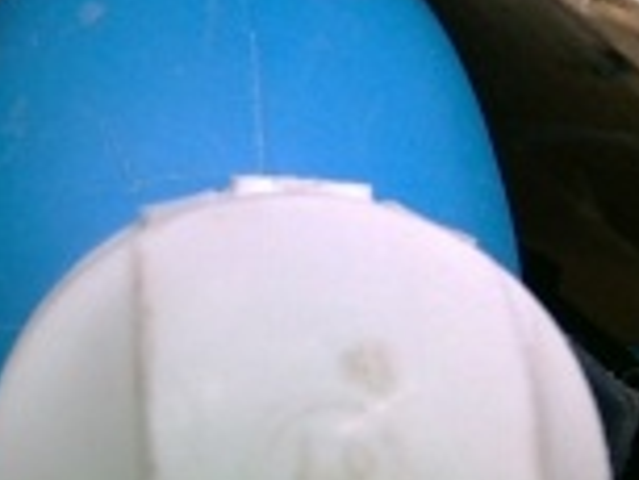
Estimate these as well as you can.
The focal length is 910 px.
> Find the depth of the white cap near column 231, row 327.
5.7 cm
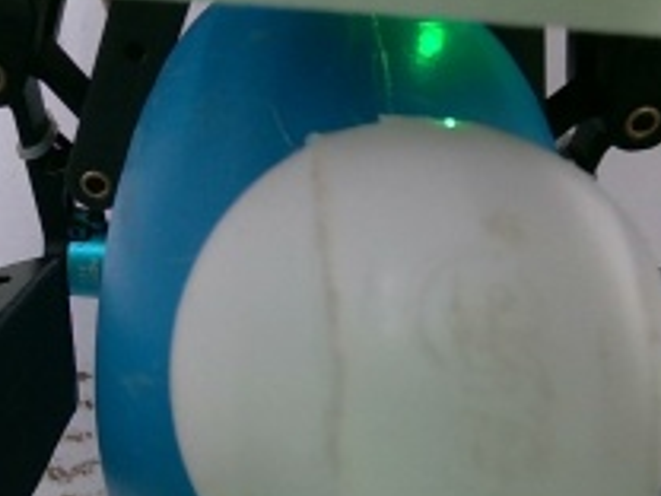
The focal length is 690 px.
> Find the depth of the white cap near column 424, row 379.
5.4 cm
